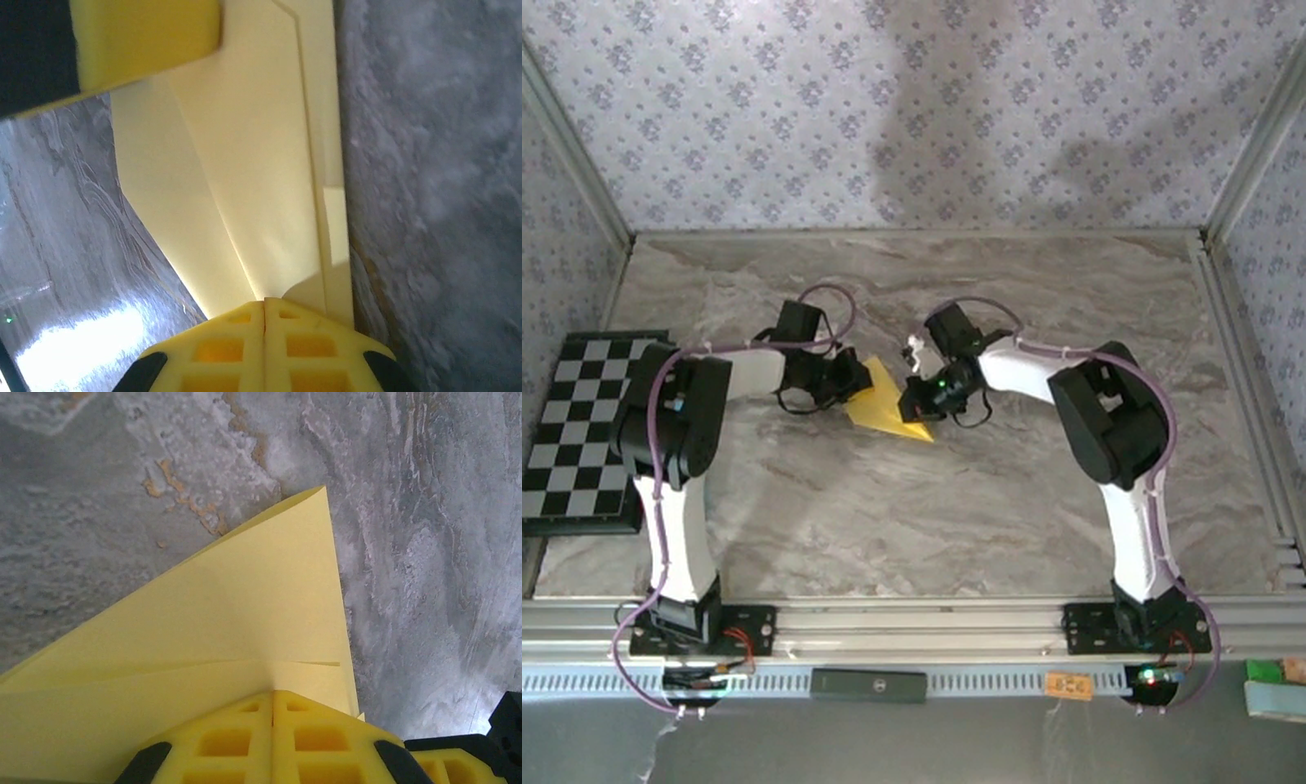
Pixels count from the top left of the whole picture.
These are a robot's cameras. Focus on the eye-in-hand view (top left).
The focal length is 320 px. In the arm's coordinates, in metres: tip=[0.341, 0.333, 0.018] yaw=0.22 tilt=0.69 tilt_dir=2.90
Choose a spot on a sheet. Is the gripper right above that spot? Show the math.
Sheet: pixel (245, 164)
Where the gripper would land: (271, 313)
Error right in the picture ≈ -0.005 m
Error up in the picture ≈ 0.045 m
Picture right, in the arm's axes = (cos(yaw), sin(yaw)) = (cos(0.22), sin(0.22)) = (0.976, 0.218)
Picture up, in the arm's axes = (-sin(yaw), cos(yaw)) = (-0.218, 0.976)
Move = error right × picture right + error up × picture up = -0.005 × (0.976, 0.218) + 0.045 × (-0.218, 0.976) = (-0.015, 0.043) m
Goal = tip + move = (0.341, 0.333) + (-0.015, 0.043) = (0.326, 0.376) m
Length of the move = √((-0.015)² + 0.043²) = 0.046 m
Lined up (within 0.02 m)? 0.046 ≥ 0.02, so no
